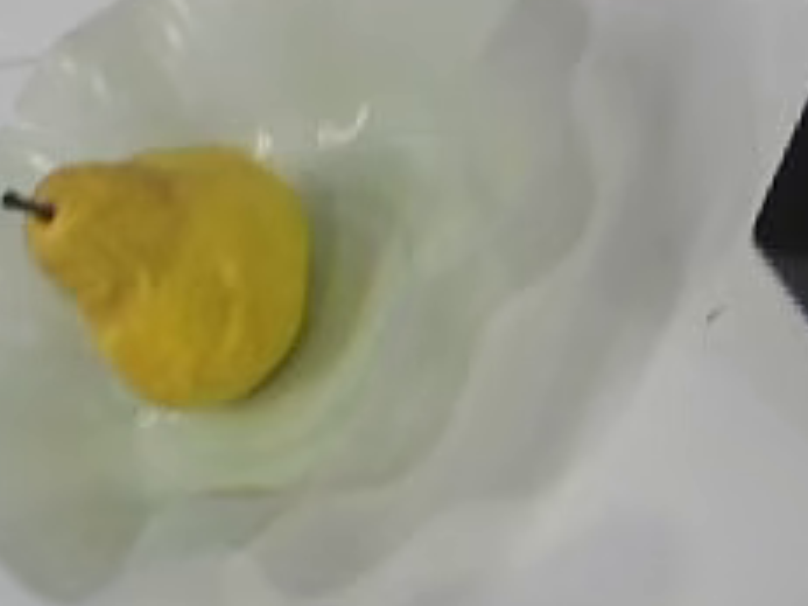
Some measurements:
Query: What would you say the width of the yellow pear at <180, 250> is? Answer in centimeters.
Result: Maybe 6.9 centimeters.
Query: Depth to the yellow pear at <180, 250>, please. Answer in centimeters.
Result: I'd estimate 46.0 centimeters.
